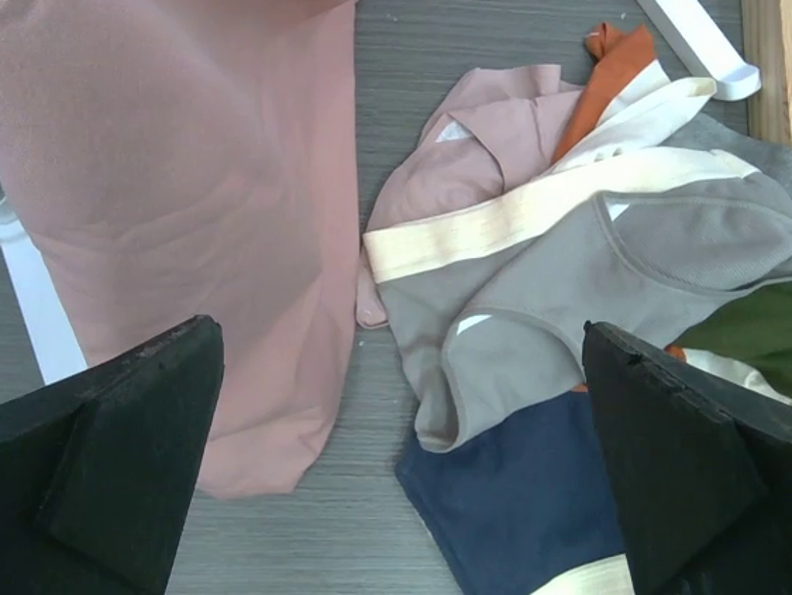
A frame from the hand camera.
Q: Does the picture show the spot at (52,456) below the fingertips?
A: yes
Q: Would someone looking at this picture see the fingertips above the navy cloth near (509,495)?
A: yes
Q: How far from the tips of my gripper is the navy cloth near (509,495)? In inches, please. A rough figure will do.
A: 11 in
